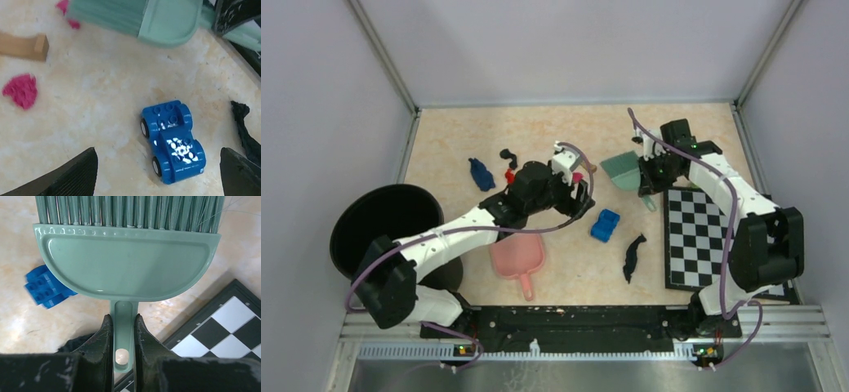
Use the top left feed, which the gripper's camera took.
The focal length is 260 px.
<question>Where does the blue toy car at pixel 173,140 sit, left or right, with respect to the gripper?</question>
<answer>Right.</answer>
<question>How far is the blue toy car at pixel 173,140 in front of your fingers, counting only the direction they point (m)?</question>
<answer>0.092 m.</answer>
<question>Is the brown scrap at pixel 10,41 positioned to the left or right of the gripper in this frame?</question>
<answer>Left.</answer>
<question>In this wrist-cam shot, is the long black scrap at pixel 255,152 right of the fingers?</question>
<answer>Yes.</answer>
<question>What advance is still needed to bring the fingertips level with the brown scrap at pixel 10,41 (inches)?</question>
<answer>7.6 in.</answer>
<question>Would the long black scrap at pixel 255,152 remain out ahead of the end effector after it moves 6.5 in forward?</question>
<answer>No.</answer>
